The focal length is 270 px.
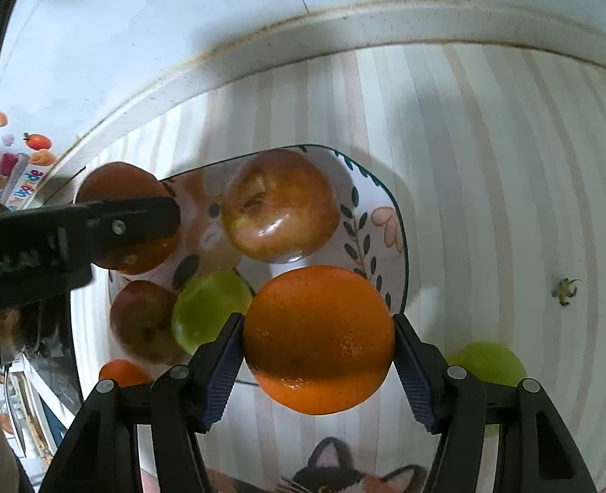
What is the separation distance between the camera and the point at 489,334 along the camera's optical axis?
0.14 metres

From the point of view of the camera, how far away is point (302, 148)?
0.565ft

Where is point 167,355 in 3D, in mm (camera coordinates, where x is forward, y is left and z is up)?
(172, 101, -80)

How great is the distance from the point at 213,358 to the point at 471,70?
0.26 meters

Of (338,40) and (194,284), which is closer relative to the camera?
(194,284)

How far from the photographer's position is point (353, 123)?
7.55 inches

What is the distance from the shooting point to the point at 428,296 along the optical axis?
0.16m

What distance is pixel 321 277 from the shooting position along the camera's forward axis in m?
0.10

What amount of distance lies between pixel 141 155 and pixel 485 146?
1.172 ft

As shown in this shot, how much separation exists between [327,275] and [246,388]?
0.15m

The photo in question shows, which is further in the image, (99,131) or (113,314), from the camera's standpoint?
(99,131)

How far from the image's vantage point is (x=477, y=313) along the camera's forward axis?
0.477 feet

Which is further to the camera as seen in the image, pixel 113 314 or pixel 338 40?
pixel 338 40

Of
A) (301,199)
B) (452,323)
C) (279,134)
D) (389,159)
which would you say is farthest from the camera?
(279,134)

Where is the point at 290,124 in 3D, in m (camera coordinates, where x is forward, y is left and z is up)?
(0.210, 0.011, 0.101)

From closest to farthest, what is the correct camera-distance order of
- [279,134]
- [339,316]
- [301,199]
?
[339,316]
[301,199]
[279,134]

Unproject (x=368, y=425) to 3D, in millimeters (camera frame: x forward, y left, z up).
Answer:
(159, -45, -127)

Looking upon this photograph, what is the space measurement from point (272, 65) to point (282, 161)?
16.2 centimetres

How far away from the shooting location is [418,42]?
180 mm

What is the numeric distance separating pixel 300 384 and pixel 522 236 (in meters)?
0.17

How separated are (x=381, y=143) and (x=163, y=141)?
0.24 metres

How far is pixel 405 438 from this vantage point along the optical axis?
5.82 inches

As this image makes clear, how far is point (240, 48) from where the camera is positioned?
0.20 m
